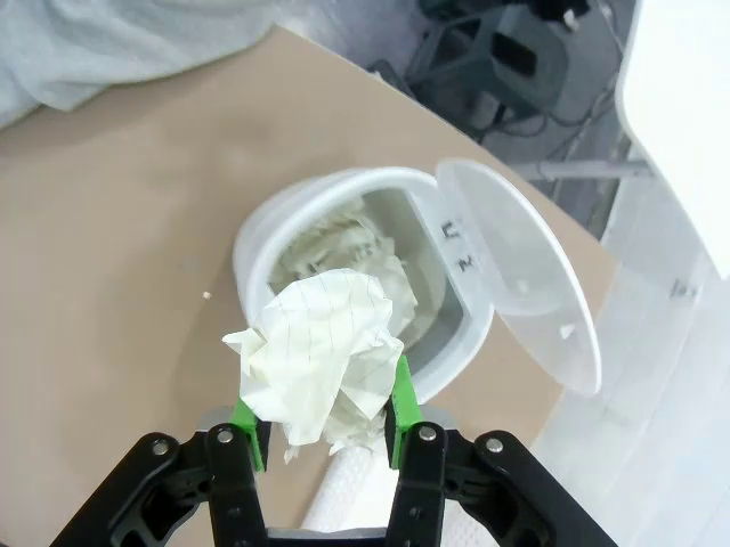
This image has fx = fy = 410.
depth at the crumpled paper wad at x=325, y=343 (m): 0.118
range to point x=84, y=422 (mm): 285
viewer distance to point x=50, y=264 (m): 0.254
